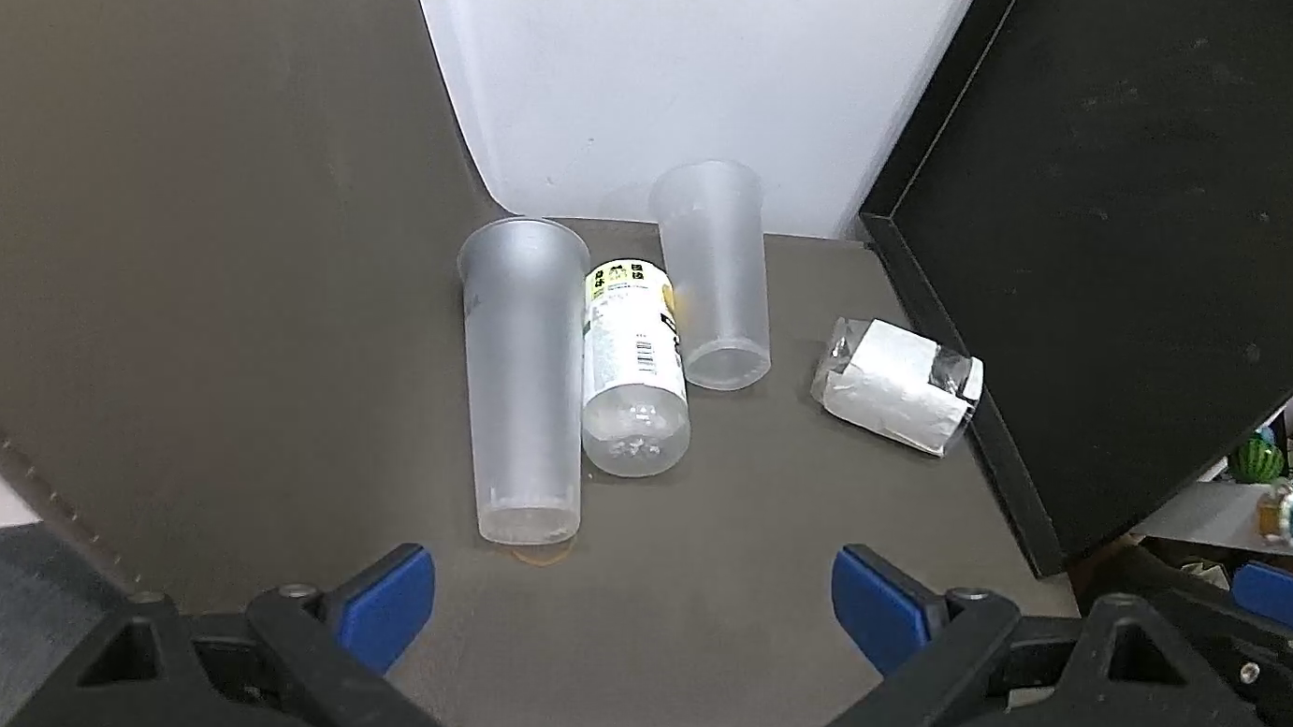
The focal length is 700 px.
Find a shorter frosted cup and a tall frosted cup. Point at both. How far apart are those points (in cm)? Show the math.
Shorter frosted cup: pixel (719, 274), depth ≈ 44.0 cm
Tall frosted cup: pixel (524, 377), depth ≈ 36.7 cm
Difference across the image ≈ 13.0 cm
Depth difference = 44.0 − 36.7 = 7.3 cm
Distance = √(difference across the image² + depth difference²) = √(13.0² + 7.3²) = 14.9 cm
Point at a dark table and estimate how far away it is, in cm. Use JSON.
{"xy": [690, 634], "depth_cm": 34.6}
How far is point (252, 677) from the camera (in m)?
0.081
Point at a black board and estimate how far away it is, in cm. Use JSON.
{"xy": [1140, 232], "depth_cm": 33.8}
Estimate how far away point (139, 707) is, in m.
0.056
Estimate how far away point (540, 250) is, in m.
0.406
